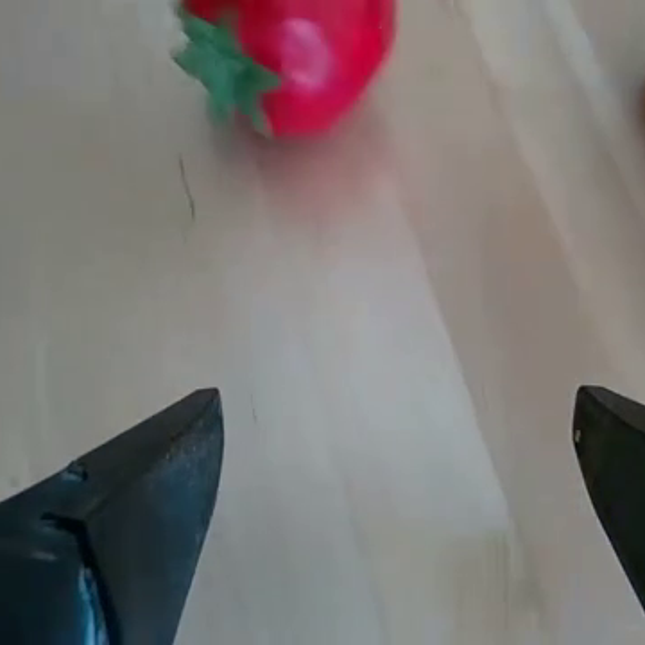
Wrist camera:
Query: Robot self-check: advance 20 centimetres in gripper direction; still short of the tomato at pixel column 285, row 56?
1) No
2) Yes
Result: 1
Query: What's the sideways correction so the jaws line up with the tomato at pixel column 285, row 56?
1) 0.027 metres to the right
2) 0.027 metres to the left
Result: 2
